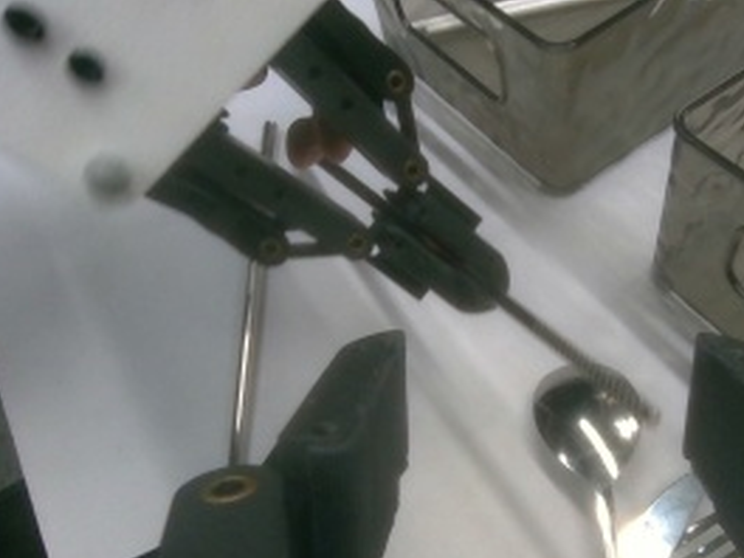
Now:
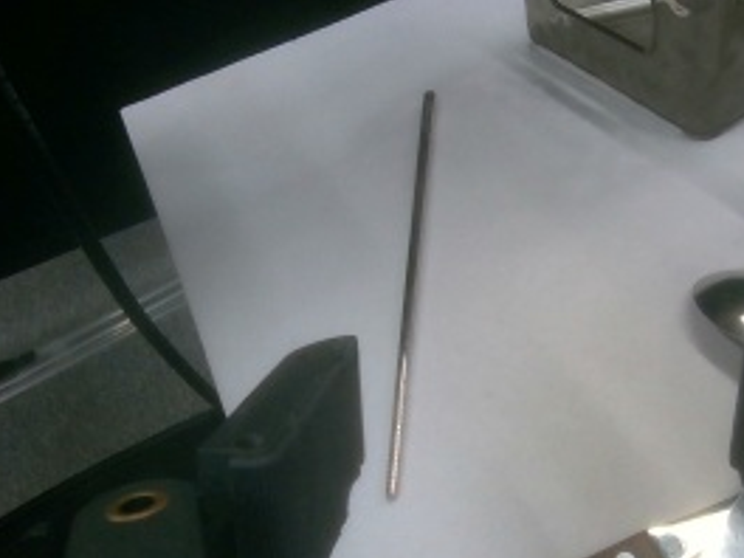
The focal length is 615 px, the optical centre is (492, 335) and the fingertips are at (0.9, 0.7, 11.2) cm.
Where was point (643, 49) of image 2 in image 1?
[495, 96]
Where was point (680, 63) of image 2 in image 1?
[530, 121]
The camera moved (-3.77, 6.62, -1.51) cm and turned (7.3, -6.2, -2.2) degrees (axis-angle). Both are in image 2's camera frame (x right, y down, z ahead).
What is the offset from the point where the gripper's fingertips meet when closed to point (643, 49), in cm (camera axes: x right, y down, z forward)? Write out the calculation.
In image 1: (495, 96)
Lens distortion: small
Corrected for the turn = (495, 96) rotated by (-7.3, 6.2, 2.2) degrees = (568, 183)
Parallax in y = 183 - 49 = 134 px
Pixels from centre = 183 - 335 = -152 px
Depth = (focal length * move down - pixels from centre * move ahead) / parallax = (615 * 6.62 - (-152) * (-1.51)) / 134 = (4071.3 - 229.52) / 134 = 3841.78 / 134 = 28.7 cm
Right of the camera ~ 7.1 cm
Down from the camera ~ -13.5 cm
Offset = (right, down, depth) - fingertips = (7.1, -13.5, 28.7) - (0.9, 0.7, 11.2) = (6.2, -14.2, 17.5) cm
Between the fingers? no
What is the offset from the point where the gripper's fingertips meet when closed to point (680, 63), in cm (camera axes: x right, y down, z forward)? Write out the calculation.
In image 1: (530, 121)
Lens distortion: small
Corrected for the turn = (530, 121) rotated by (-7.3, 6.2, 2.2) degrees = (602, 206)
Parallax in y = 206 - 63 = 143 px
Pixels from centre = 206 - 335 = -129 px
Depth = (focal length * move down - pixels from centre * move ahead) / parallax = (615 * 6.62 - (-129) * (-1.51)) / 143 = (4071.3 - 194.79) / 143 = 3876.51 / 143 = 27.1 cm
Right of the camera ~ 8.4 cm
Down from the camera ~ -12.1 cm
Offset = (right, down, depth) - fingertips = (8.4, -12.1, 27.1) - (0.9, 0.7, 11.2) = (7.5, -12.8, 15.9) cm
Between the fingers? no
